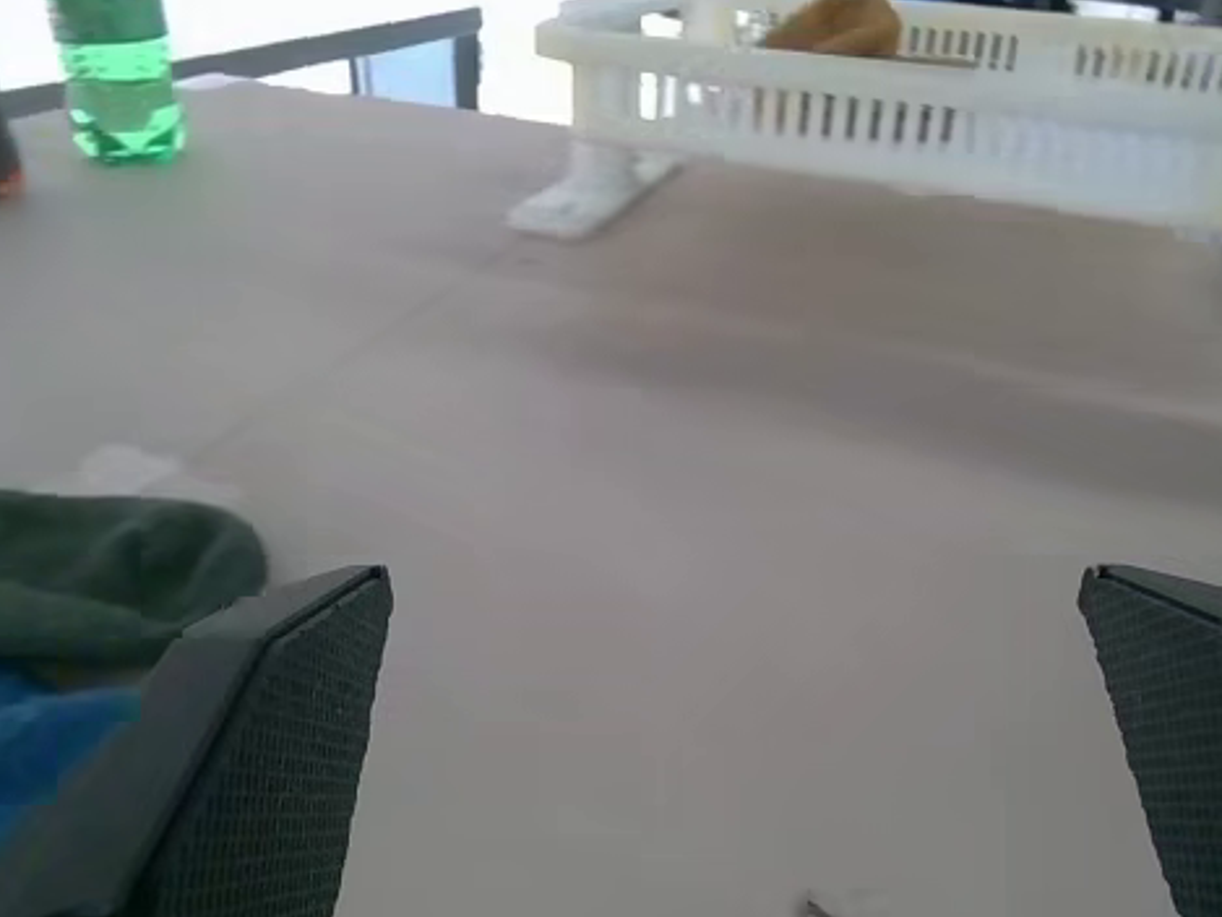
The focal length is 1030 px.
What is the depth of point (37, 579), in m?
0.242
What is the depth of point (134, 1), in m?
0.556
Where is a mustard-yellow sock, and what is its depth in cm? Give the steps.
Position in the image: (845, 16)
Edge pixels: (784, 17), (899, 24)
Size in the image = √((899 − 784)² + (24 − 17)²) = 115 px
Actual size ≈ 5.8 cm
Distance = focal length × actual size ÷ size in the image = 1030 × 5.8 ÷ 115 = 51.9 cm
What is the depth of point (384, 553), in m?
0.278
